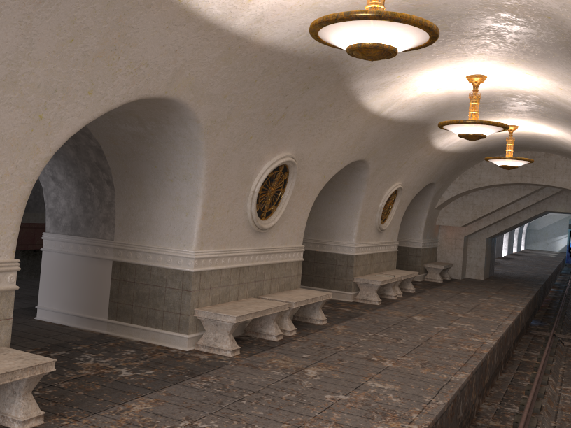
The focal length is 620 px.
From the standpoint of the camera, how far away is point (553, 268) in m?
29.3

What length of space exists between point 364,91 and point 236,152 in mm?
2286

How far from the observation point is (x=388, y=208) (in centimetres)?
1453

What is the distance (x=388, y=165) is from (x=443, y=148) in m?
2.34

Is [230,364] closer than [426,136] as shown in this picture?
Yes

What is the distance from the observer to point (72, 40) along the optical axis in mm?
4741

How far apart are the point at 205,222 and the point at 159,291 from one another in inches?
41.9

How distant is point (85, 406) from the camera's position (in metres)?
5.39

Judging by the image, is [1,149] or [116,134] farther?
[116,134]

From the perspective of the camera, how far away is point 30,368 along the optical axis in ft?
15.4

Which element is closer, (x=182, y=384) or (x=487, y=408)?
(x=182, y=384)

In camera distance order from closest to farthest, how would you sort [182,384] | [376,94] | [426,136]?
[182,384] < [376,94] < [426,136]

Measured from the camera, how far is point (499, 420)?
366 inches

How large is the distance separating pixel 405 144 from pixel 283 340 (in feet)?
18.1

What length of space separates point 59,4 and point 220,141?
3.13 meters

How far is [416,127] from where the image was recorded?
11883 mm

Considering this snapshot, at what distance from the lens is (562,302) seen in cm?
2311

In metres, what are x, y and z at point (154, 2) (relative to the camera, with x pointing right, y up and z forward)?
(-1.06, 1.71, 4.95)

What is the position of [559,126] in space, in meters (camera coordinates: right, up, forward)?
(5.33, 1.71, 12.15)

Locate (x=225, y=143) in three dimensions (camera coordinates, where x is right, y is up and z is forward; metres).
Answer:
(-0.72, 0.86, 7.46)

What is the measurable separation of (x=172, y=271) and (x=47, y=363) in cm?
303

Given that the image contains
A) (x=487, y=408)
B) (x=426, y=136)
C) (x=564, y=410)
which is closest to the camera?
(x=487, y=408)

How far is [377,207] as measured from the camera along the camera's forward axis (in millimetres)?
13896
